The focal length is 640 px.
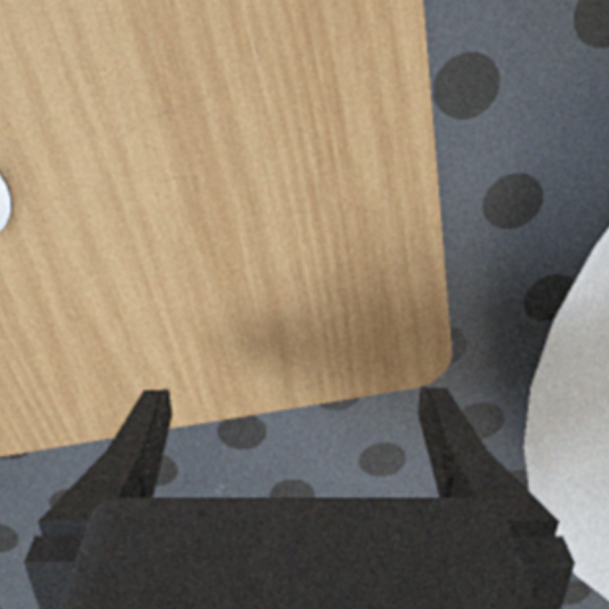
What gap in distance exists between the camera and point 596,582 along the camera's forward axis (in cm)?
20.6

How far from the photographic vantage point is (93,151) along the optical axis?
147mm

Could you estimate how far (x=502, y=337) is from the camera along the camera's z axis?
0.184m

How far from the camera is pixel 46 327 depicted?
173mm

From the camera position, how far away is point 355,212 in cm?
16.0

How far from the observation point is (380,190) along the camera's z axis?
6.17 inches

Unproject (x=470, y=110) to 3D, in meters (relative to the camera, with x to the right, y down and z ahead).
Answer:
(0.038, -0.045, 0.148)

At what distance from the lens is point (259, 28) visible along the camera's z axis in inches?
5.31

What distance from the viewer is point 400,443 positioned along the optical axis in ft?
0.668

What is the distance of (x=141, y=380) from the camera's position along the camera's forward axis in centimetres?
18.4
